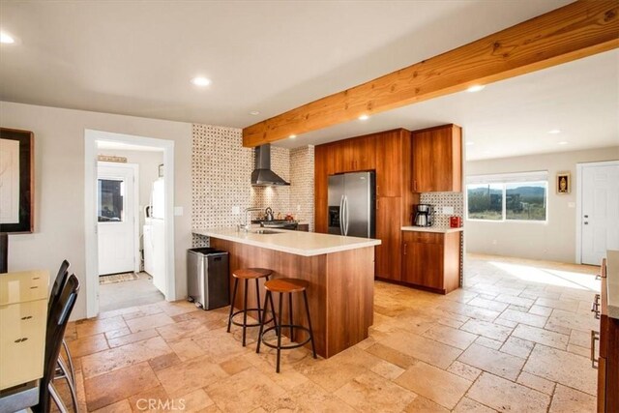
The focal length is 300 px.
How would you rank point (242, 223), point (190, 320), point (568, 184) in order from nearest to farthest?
point (190, 320)
point (242, 223)
point (568, 184)

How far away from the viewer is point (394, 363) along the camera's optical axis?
7.82 feet

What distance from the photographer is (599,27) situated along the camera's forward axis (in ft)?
5.14

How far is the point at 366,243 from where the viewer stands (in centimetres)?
273

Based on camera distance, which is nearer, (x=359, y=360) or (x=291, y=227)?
(x=359, y=360)

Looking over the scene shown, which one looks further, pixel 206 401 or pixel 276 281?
pixel 276 281

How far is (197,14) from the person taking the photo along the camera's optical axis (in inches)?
66.9

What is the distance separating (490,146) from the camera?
19.0 feet

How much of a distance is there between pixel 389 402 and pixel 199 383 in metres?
1.31

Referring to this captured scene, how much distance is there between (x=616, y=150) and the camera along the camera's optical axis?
19.1 feet

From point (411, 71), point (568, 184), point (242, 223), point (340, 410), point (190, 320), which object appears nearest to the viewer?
point (340, 410)

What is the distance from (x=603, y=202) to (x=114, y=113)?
8.59m

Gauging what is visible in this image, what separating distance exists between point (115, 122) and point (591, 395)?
500cm

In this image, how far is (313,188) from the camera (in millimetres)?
5926

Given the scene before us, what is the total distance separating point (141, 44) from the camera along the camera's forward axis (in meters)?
2.01

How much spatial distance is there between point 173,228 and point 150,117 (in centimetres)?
143

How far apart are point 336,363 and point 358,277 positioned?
74 centimetres

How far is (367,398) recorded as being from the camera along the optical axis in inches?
76.8

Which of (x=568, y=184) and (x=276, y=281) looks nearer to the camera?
(x=276, y=281)

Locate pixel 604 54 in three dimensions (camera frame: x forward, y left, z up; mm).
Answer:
(2203, -2171, 1119)

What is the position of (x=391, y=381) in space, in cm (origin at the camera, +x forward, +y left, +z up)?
(214, -59, -125)

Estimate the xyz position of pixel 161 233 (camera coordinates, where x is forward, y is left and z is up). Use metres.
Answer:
(4.16, 2.06, -0.38)

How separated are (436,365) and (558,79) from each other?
2.70 meters
